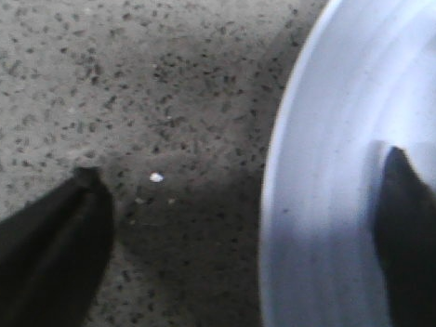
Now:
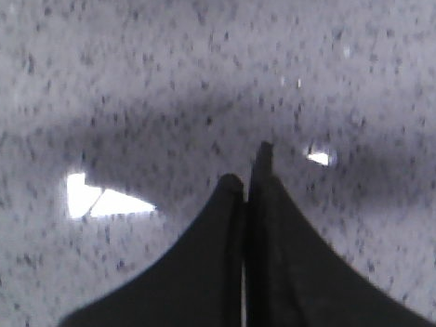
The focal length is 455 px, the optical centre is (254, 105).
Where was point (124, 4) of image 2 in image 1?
[211, 19]
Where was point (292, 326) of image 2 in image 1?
on the gripper
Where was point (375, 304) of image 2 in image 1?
on the gripper
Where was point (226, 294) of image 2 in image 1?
on the gripper
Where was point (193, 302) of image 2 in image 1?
on the gripper
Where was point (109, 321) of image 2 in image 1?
on the gripper
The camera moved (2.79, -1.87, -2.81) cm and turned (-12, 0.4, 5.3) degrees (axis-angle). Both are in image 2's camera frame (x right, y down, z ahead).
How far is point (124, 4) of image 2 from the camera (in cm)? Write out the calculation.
Match in image 1: (211, 19)
Lens distortion: small
Corrected for the turn = (211, 19) rotated by (12, -0.4, -5.3) degrees = (192, -80)
Disparity in y = -80 - 4 = -84 px
Pixels from centre = -80 - 105 = -185 px
Depth = (focal length × move down - pixels from centre × move ahead) / disparity = (455 × (-1.87) - (-185) × (-2.81)) / (-84) = (-850.85 - 519.85) / (-84) = -1370.7 / (-84) = 16.3 cm
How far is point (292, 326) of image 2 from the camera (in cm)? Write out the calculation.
Match in image 1: it moves with the camera, so can't triangulate
Estimated depth ≈ 6.4 cm
